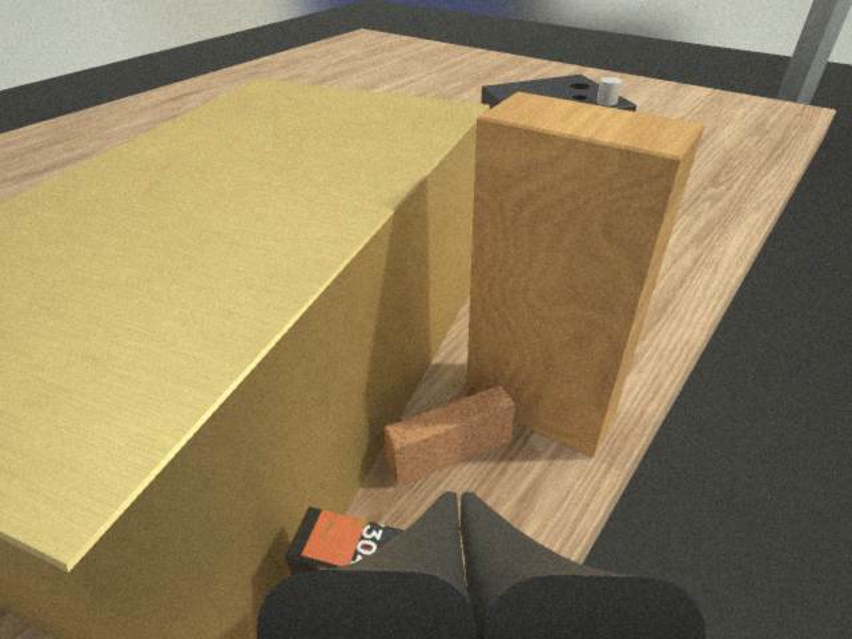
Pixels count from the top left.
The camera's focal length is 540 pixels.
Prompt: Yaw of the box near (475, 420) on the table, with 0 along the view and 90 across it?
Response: 67°.

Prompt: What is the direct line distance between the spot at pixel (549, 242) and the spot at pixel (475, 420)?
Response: 8 cm.

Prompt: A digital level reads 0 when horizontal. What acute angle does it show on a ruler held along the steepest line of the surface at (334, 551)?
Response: 0°.

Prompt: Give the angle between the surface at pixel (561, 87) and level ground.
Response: 0°.

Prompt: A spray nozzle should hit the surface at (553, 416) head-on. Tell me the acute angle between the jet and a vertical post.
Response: 90°.

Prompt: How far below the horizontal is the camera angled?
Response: 40°.

